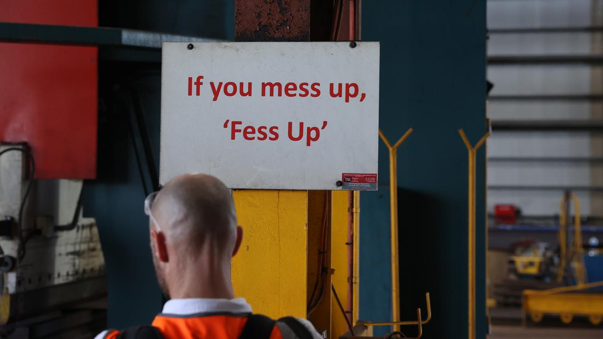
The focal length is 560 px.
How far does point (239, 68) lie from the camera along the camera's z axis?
1804 mm

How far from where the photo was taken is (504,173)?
14.9 m

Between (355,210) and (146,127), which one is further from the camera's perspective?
(146,127)

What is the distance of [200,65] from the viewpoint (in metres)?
1.81

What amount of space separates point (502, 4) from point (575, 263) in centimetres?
804

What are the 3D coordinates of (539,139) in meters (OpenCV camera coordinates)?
(6.26, -0.80, 14.77)

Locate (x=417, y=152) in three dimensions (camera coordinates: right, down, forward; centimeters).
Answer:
(95, -14, 462)

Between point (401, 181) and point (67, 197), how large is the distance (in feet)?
8.76

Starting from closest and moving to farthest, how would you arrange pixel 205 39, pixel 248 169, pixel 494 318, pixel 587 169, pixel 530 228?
1. pixel 248 169
2. pixel 205 39
3. pixel 494 318
4. pixel 530 228
5. pixel 587 169

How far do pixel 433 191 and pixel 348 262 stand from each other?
189 cm

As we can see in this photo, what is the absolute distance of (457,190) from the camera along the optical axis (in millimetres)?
4559

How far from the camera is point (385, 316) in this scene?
4.54 m

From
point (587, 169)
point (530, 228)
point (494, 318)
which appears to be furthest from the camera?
point (587, 169)

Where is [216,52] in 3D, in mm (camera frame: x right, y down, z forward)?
(-274, -379, 1810)

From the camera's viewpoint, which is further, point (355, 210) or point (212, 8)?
point (212, 8)

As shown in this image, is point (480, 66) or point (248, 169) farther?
point (480, 66)

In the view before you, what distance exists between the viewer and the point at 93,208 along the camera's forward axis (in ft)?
12.5

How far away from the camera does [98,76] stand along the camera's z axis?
11.9 ft

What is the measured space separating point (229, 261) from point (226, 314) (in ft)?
0.38

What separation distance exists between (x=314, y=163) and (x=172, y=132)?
470 millimetres

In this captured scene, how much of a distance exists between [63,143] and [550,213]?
13806 mm

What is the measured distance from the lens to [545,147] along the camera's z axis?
581 inches

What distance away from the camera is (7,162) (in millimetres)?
3539
